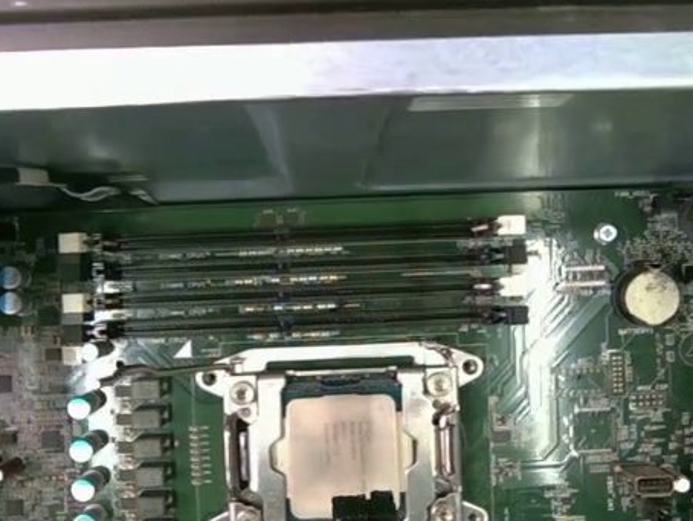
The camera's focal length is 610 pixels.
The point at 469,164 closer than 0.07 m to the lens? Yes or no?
No
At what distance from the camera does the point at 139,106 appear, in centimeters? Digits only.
7.1
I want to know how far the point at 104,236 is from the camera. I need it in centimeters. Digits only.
21.4
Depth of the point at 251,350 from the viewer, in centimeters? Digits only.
21.6
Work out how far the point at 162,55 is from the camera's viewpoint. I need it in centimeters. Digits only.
7.0
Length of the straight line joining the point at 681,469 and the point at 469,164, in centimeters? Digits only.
14.5
